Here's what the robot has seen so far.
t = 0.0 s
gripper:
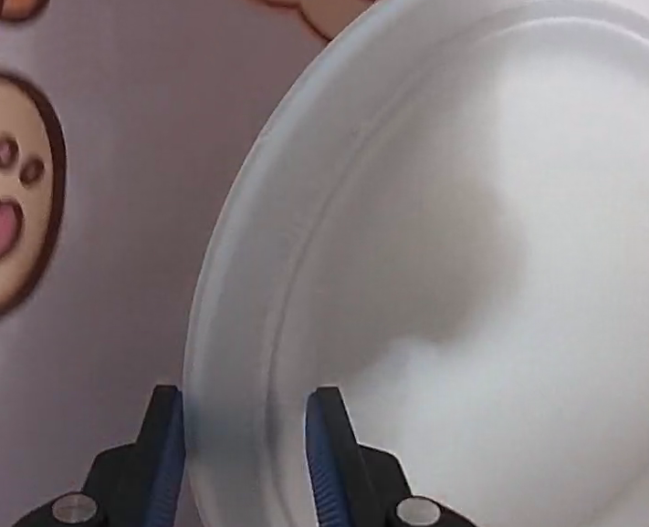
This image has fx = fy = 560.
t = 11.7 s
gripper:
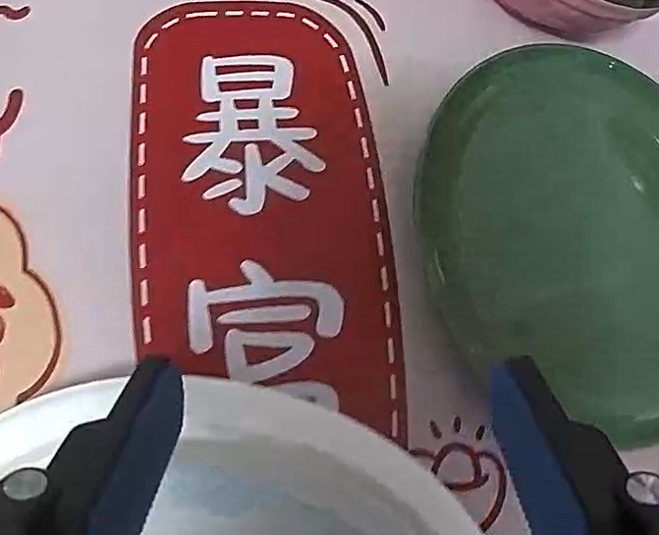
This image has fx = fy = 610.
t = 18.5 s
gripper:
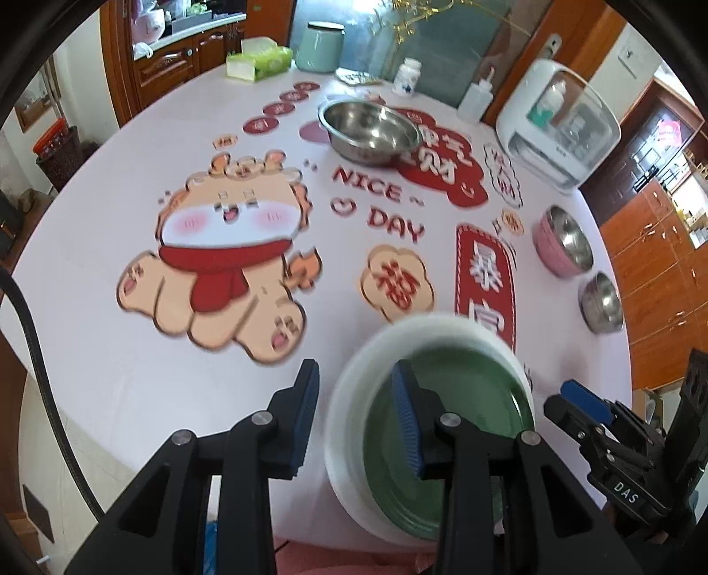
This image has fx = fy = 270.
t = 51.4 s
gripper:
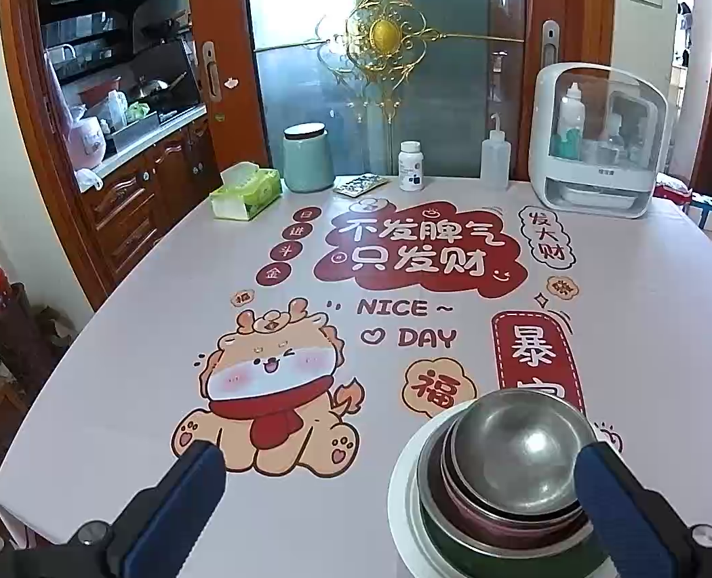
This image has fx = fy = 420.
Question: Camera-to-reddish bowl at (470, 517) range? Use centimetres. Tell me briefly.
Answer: Estimated at 23.8 cm.

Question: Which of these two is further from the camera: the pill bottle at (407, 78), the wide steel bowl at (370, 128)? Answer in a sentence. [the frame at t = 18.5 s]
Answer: The pill bottle is the more distant one.

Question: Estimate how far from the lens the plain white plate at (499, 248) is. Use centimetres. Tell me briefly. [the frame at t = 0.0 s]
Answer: Somewhere near 14.6 cm.

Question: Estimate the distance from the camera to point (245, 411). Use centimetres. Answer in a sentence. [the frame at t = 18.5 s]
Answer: The depth is 19.7 cm.

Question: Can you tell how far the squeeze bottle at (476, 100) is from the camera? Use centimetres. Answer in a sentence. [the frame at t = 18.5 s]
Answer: I'd estimate 46.7 cm.

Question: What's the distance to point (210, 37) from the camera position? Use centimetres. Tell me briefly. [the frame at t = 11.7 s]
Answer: Looks like 23.7 cm.

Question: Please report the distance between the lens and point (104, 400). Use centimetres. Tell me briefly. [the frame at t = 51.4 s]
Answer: Roughly 46.3 cm.

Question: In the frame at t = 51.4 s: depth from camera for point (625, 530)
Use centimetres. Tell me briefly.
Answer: Somewhere near 6.6 cm.

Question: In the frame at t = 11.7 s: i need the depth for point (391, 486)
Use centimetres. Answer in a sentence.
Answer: It's roughly 18.6 cm from the lens.

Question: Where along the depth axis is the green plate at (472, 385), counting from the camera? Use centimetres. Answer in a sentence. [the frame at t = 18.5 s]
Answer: It's about 22.8 cm away.

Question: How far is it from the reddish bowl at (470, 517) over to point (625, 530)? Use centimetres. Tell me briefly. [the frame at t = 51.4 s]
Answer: Straight line: 19.8 cm.

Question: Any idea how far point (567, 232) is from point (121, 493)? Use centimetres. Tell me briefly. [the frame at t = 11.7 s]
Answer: Around 20.6 cm.

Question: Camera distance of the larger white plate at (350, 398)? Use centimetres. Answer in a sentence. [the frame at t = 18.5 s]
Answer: It's 20.4 cm away.

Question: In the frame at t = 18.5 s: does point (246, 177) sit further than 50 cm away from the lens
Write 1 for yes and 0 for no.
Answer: 0

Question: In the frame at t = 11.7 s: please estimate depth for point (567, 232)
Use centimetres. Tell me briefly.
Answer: Close to 23.7 cm.

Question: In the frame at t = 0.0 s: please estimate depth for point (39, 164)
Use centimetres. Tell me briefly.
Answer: Close to 12.5 cm.

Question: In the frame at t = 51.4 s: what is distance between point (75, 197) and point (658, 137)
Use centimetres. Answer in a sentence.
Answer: My estimate is 166.8 cm.

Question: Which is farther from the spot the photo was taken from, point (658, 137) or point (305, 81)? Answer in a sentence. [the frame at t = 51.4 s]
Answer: Point (305, 81) sits farther back.

